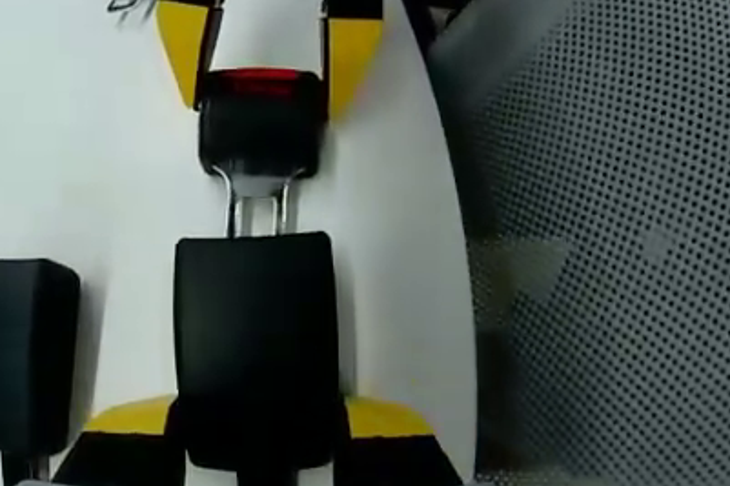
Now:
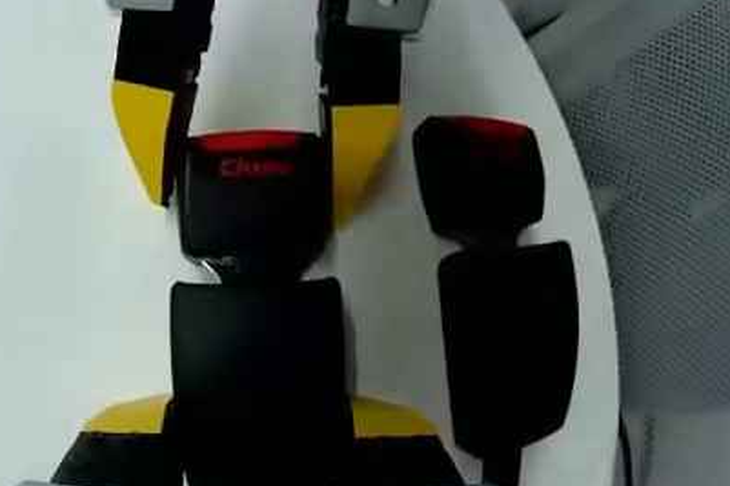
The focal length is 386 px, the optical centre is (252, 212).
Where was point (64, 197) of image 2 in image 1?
out of view
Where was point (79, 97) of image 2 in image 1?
out of view
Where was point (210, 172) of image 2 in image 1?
moved
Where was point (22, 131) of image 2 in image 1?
out of view
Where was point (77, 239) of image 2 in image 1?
out of view
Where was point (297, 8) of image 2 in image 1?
hidden
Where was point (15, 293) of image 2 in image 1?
out of view
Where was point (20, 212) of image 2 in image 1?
out of view
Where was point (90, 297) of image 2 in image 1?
out of view
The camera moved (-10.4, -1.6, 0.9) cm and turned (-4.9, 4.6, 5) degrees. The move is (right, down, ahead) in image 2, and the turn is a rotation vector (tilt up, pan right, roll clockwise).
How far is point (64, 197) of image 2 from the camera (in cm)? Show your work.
Same point in image 1: out of view, so can't triangulate
Depth by eye ≈ 15.2 cm
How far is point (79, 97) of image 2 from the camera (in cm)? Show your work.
Same point in image 1: out of view, so can't triangulate
Depth by eye ≈ 16.9 cm
